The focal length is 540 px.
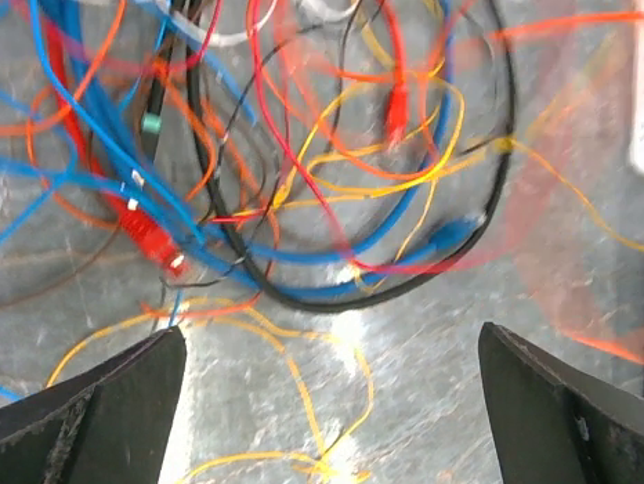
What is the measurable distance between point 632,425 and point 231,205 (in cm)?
23.7

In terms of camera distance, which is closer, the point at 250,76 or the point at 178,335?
the point at 178,335

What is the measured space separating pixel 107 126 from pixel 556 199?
13.91 inches

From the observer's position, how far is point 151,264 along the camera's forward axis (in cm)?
26.7

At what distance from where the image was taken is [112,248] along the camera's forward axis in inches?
10.20

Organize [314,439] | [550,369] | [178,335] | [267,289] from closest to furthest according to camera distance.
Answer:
[550,369] < [178,335] < [267,289] < [314,439]

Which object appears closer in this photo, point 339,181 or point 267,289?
point 267,289

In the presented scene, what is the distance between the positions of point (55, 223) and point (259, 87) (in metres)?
0.13

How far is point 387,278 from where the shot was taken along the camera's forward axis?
34.5cm

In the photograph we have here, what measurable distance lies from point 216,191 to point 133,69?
6.9cm

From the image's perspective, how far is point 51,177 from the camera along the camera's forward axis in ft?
0.81

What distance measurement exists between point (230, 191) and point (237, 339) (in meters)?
0.08

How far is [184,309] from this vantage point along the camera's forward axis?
0.28m

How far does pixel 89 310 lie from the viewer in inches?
9.93

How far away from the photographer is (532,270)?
0.43 metres

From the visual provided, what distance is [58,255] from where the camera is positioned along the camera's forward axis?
247mm

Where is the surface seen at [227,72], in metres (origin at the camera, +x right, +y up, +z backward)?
(-0.050, 0.089, -0.293)

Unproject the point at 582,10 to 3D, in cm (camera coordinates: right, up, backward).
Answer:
(22.8, 20.2, -47.6)

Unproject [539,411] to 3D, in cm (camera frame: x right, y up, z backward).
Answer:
(4.2, -3.3, -10.2)

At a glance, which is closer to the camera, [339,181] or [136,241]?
[136,241]

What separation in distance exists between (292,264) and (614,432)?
9.48 inches

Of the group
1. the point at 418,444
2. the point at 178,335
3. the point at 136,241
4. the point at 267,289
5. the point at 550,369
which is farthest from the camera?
the point at 418,444

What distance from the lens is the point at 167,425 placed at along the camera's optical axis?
0.13 meters
